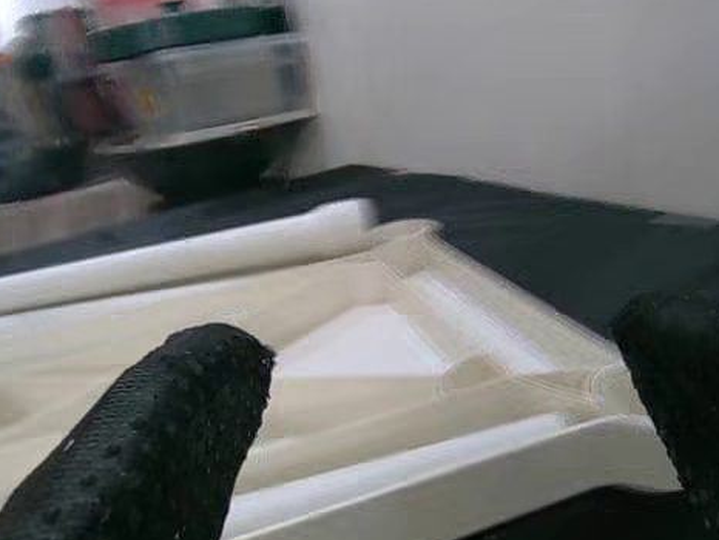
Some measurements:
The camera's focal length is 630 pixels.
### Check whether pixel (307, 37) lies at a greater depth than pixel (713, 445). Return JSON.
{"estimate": true}

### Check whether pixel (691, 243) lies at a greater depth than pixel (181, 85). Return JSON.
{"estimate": false}

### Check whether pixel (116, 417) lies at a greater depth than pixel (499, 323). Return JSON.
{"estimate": false}

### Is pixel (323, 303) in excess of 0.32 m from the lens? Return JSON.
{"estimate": true}

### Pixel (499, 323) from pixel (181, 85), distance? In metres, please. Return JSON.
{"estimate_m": 0.810}

